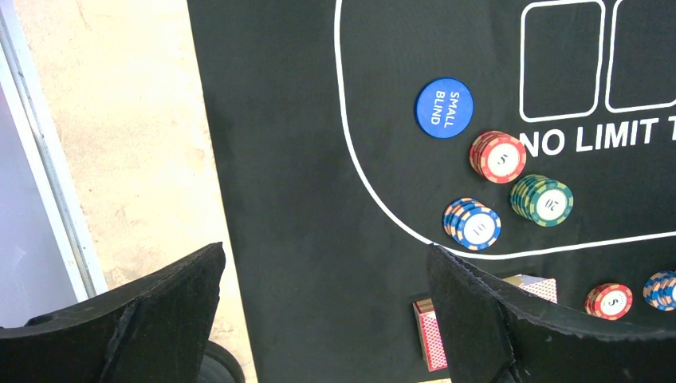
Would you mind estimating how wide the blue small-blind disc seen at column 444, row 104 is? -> 4.9 centimeters or so.
